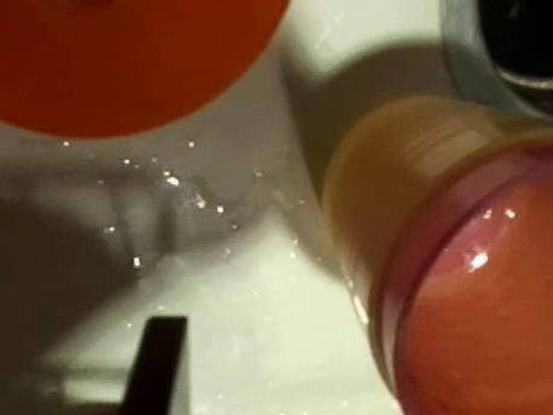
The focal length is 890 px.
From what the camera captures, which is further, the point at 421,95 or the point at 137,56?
the point at 421,95

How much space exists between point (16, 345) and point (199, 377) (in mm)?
57

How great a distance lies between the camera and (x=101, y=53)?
0.585 feet

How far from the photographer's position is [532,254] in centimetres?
23.7

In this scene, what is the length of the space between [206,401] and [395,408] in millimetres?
64

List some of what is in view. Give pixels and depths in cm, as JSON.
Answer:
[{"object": "yellow cup", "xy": [397, 152], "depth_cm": 21.4}, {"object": "orange cup", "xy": [81, 62], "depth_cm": 17.4}]

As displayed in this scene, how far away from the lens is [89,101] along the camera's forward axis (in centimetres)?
16.3

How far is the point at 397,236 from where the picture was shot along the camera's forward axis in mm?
181

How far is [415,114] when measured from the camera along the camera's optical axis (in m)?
0.235

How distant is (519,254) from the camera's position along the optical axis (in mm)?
240

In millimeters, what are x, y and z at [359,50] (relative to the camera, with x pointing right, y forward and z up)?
(23, 256, 44)

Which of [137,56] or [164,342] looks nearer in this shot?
[164,342]

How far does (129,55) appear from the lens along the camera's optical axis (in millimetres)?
178

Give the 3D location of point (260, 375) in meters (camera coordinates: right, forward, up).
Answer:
(-0.005, 0.281, -0.054)

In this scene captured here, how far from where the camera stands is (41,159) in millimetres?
247

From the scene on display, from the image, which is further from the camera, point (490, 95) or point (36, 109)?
point (490, 95)

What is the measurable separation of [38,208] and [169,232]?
0.038m
